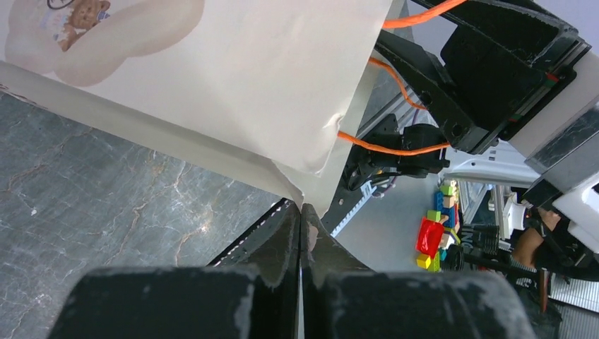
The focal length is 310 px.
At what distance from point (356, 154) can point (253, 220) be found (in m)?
0.237

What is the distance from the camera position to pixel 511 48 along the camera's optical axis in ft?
0.552

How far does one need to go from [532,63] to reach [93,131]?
345 mm

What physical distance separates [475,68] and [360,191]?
408mm

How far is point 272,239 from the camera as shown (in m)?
0.096

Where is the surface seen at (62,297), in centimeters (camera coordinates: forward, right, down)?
(28.2, -22.5, 11.9)

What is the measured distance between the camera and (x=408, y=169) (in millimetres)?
521

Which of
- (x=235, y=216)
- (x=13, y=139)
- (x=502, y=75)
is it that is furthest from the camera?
(x=235, y=216)

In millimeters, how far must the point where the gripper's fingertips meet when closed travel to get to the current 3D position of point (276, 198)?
306

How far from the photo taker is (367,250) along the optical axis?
63.0 centimetres

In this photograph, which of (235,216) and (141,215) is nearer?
(141,215)

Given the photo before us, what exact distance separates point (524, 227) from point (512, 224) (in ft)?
0.273

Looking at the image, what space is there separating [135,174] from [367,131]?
1.367ft

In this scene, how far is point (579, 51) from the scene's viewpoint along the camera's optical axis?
0.525 ft

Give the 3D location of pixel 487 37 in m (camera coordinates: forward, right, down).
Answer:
(0.178, 0.108, -0.078)

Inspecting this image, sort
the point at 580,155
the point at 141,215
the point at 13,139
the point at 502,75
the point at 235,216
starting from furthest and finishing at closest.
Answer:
the point at 235,216, the point at 141,215, the point at 13,139, the point at 502,75, the point at 580,155

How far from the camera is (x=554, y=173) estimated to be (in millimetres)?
141

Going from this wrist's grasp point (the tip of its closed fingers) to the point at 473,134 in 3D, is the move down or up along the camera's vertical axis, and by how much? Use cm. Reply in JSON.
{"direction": "up", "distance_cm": 4.1}

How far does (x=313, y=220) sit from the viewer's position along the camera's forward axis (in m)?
0.115

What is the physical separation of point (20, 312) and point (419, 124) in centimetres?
53.9

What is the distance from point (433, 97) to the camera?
0.208 meters

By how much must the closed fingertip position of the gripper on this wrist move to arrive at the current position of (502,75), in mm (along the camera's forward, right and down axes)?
(35, 123, -76)

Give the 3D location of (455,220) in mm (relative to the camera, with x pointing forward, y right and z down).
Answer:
(890, 442, 147)

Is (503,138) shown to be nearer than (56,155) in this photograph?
Yes

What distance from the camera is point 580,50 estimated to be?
16.0 centimetres

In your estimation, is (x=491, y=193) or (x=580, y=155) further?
(x=491, y=193)

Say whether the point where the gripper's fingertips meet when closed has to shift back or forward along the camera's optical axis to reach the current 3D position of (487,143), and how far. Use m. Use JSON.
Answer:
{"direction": "forward", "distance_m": 0.046}
